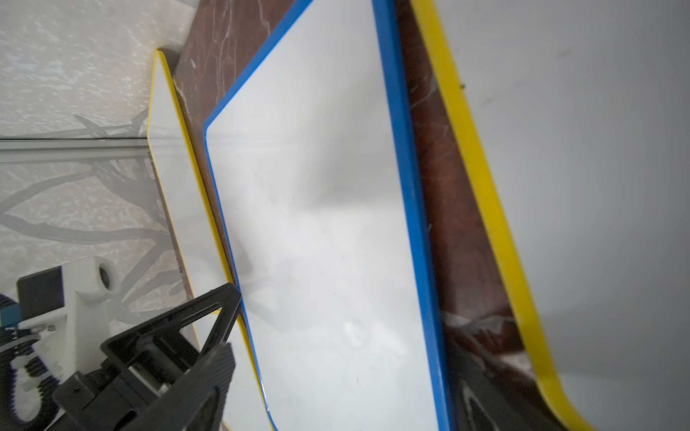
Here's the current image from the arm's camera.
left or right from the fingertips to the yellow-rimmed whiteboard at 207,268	left
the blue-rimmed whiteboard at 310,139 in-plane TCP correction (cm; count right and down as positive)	-1.5, -6.5
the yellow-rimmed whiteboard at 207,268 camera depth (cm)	32.5
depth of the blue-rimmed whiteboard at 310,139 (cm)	12.8
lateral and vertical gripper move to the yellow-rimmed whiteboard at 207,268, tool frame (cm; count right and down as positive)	-17.6, 11.5
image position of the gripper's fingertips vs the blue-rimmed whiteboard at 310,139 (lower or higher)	lower
